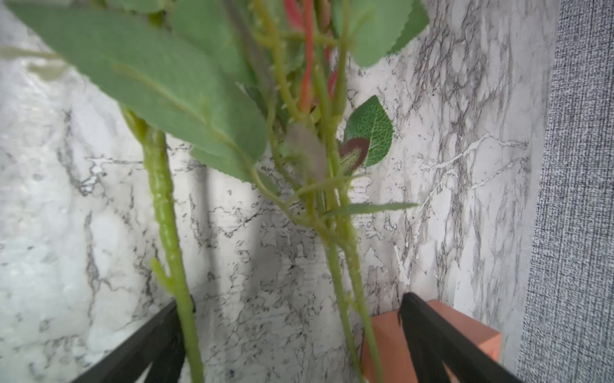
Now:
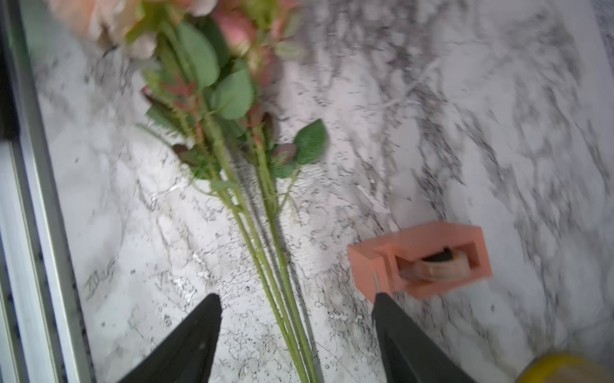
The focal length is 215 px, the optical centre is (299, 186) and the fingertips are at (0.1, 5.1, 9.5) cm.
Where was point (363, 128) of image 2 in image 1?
[417, 181]
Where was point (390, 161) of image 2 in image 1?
[424, 227]
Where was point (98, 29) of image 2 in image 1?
out of view
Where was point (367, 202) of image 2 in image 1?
[396, 268]
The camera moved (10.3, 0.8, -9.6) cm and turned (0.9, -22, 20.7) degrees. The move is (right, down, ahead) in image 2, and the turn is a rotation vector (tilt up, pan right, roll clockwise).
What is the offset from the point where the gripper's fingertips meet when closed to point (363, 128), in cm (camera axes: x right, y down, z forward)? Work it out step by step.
Same point in image 1: (417, 181)
Lens distortion: small
With the camera's turn undone = (417, 181) rotated by (-0.9, 22, -20.7) degrees = (545, 108)
Parallax in x = 545 - 363 = 182 px
Pixels from centre = 545 - 299 = 246 px
Depth = (focal length * move right - pixels from centre * move ahead) / parallax = (215 * 10.3 - 246 * (-9.6)) / 182 = (2214.5 - (-2361.6)) / 182 = 4576.1 / 182 = 25.1 cm
Right of the camera ~ 7.5 cm
Down from the camera ~ -6.4 cm
From the fingertips = (right, down, depth) - fingertips = (7.5, -6.4, 25.1) - (0.1, 5.1, 9.5) = (7.4, -11.5, 15.6) cm
Between the fingers? no
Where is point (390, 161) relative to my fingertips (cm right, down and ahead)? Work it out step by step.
Same point in image 1: (424, 227)
Lens distortion: small
With the camera's turn undone = (424, 227) rotated by (-0.9, 22, -20.7) degrees = (586, 163)
Parallax in x = 586 - 390 = 196 px
Pixels from centre = 586 - 299 = 287 px
Depth = (focal length * move right - pixels from centre * move ahead) / parallax = (215 * 10.3 - 287 * (-9.6)) / 196 = (2214.5 - (-2755.2)) / 196 = 4969.7 / 196 = 25.4 cm
Right of the camera ~ 10.8 cm
Down from the camera ~ -2.8 cm
From the fingertips = (right, down, depth) - fingertips = (10.8, -2.8, 25.4) - (0.1, 5.1, 9.5) = (10.7, -7.9, 15.9) cm
Between the fingers? no
